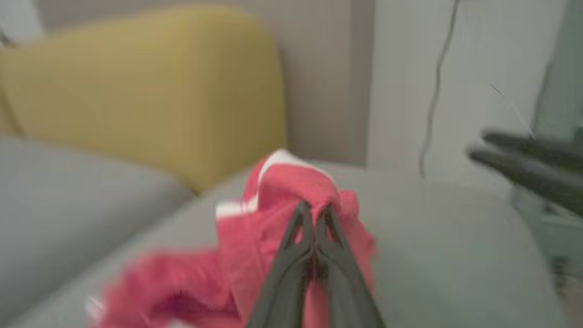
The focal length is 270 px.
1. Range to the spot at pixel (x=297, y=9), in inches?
29.2 inches
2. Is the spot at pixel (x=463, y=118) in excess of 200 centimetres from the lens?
nope
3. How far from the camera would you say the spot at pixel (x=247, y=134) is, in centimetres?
64.1 centimetres
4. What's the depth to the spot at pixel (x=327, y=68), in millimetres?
753 millimetres
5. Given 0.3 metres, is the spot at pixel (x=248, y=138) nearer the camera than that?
nope
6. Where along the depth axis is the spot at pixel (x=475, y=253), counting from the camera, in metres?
0.321 metres
